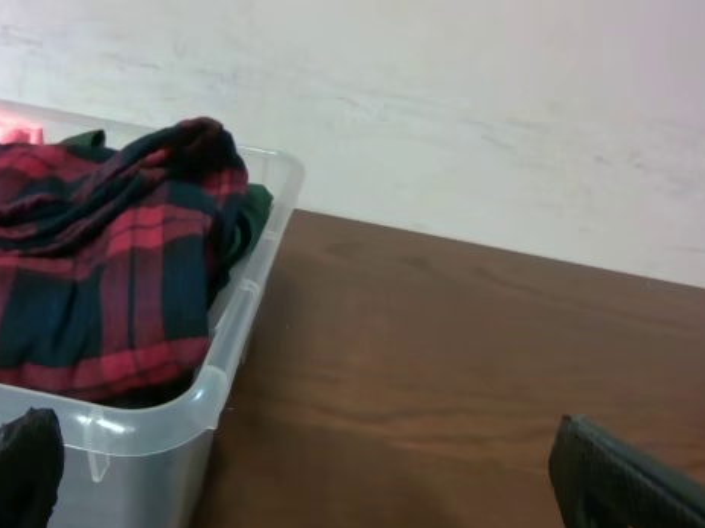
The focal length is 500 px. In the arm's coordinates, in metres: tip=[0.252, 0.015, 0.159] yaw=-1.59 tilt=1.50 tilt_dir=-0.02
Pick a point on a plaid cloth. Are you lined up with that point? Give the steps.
Plaid cloth: at (22, 256)
Where the gripper would land if lowered straight down: below the picture
Offset right in the picture: about -0.132 m
Offset up in the picture: about 0.138 m
Picture right, in the arm's axes = (cos(yaw), sin(yaw)) = (cos(-1.59), sin(-1.59)) = (-0.019, -1.000)
Picture up, in the arm's axes = (-sin(yaw), cos(yaw)) = (1.000, -0.019)
Move = offset right * picture right + offset up * picture up = -0.132 * (-0.019, -1.000) + 0.138 * (1.000, -0.019) = (0.141, 0.129) m
New position = tip + move = (0.252, 0.015) + (0.141, 0.129) = (0.393, 0.144) m
Length of the move = sqrt(0.141^2 + 0.129^2) = 0.191 m
Lined up (within 0.02 m)? 0.191 >= 0.02, so no
